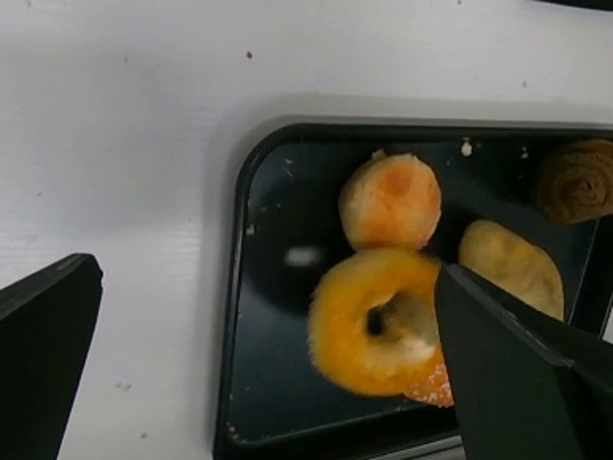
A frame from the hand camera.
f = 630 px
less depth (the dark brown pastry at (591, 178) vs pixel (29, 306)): pixel (29, 306)
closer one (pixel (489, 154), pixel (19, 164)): pixel (19, 164)
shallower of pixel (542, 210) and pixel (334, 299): pixel (334, 299)
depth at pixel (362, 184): 35.9 cm
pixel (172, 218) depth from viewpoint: 33.5 cm
